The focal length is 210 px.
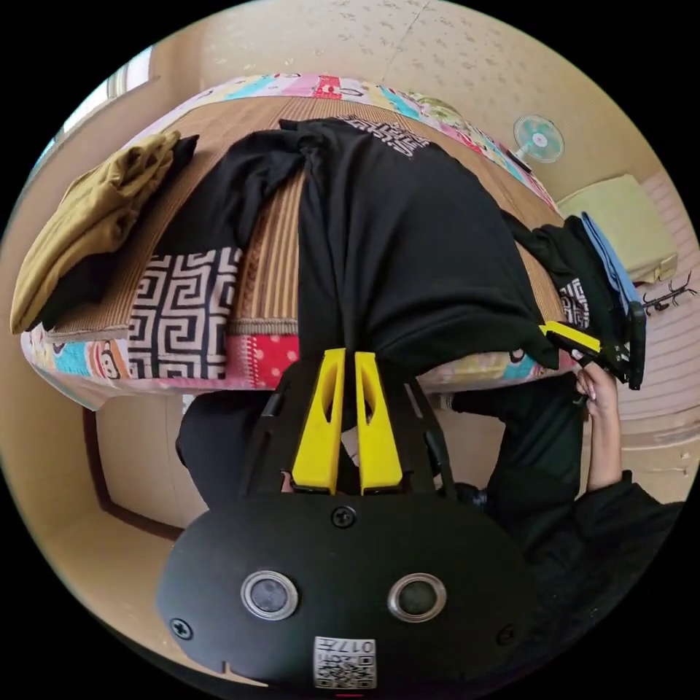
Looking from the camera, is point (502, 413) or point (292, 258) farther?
point (502, 413)

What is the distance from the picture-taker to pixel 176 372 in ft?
0.498

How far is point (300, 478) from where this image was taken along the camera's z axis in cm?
6.0

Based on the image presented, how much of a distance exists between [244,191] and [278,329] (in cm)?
20.5

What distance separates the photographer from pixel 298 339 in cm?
18.6

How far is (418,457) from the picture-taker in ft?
0.221

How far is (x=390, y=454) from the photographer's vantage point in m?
0.069

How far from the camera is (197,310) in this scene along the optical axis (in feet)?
0.516

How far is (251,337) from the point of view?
0.175m

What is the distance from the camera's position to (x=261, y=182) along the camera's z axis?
0.652 ft

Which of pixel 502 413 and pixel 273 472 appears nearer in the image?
pixel 273 472

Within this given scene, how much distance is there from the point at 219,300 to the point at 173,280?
70mm

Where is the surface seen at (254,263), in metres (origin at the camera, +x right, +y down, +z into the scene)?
(-0.102, -0.097, 0.187)

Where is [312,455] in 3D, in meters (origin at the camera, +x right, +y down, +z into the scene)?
(-0.014, 0.035, 0.067)

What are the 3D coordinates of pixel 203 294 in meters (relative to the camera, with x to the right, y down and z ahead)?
(-0.140, -0.058, 0.158)

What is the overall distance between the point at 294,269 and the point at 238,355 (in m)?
0.102

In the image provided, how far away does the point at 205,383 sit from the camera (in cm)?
17.3

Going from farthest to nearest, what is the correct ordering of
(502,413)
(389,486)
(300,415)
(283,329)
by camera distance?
1. (502,413)
2. (283,329)
3. (300,415)
4. (389,486)

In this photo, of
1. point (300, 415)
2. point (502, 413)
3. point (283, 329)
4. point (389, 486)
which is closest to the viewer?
point (389, 486)

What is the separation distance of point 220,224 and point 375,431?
25.5 centimetres

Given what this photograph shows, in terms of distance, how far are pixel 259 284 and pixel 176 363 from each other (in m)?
0.111

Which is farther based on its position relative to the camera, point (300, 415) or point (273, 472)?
point (300, 415)
